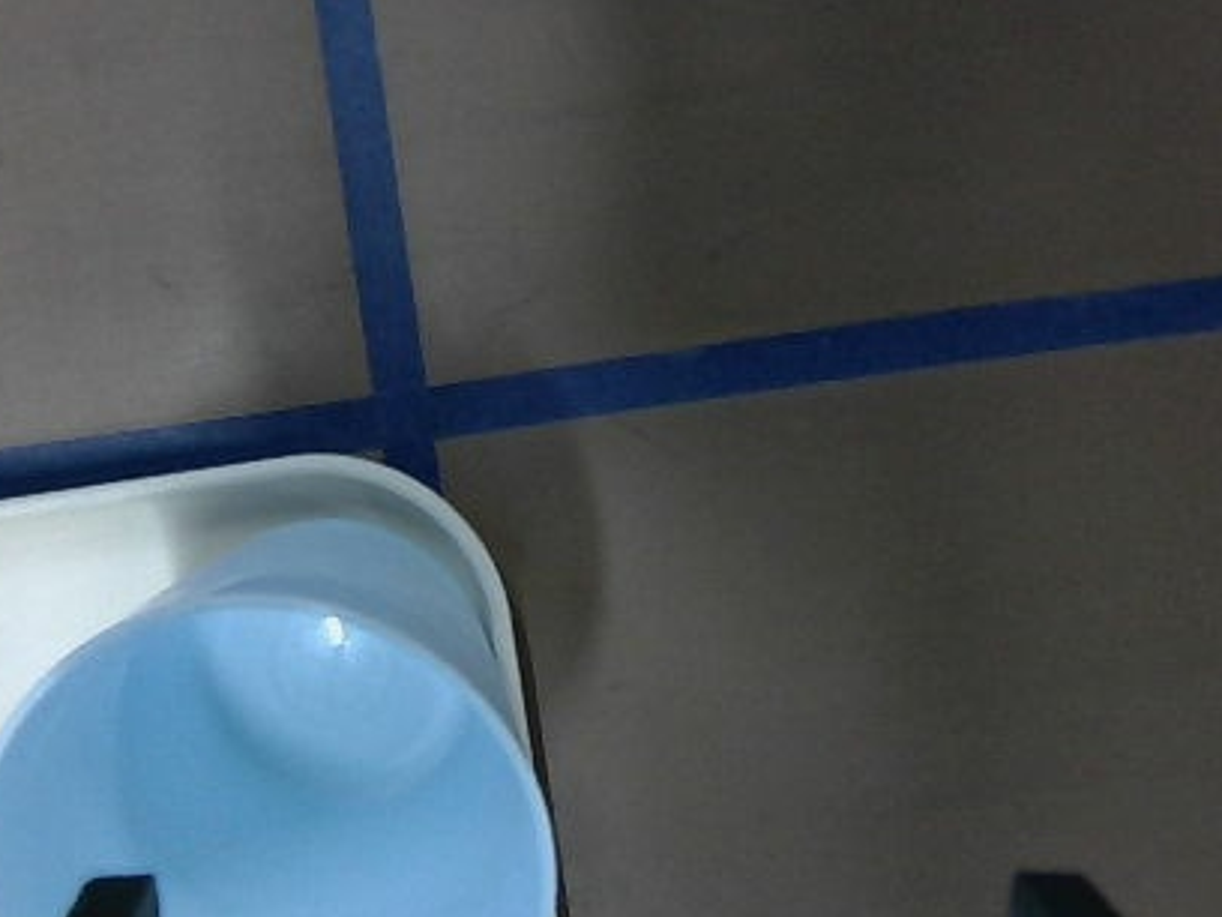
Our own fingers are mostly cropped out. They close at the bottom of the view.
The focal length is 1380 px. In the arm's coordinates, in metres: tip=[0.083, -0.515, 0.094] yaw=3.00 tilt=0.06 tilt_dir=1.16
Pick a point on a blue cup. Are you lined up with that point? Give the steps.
Blue cup: pixel (286, 741)
Spot straight below the gripper: (565, 630)
Error right in the image ≈ -0.053 m
Error up in the image ≈ -0.021 m
Image right, in the arm's axes = (cos(yaw), sin(yaw)) = (cos(3.00), sin(3.00)) = (-0.990, 0.141)
Image up, in the arm's axes = (-sin(yaw), cos(yaw)) = (-0.141, -0.990)
Move = error right · image right + error up · image up = -0.053 · (-0.990, 0.141) + (-0.021) · (-0.141, -0.990) = (0.055, 0.013) m
New position = tip + move = (0.083, -0.515) + (0.055, 0.013) = (0.138, -0.502) m
Distance to move = √(0.055² + 0.013²) = 0.057 m
Lined up (within 0.02 m)? 0.057 ≥ 0.02, so no
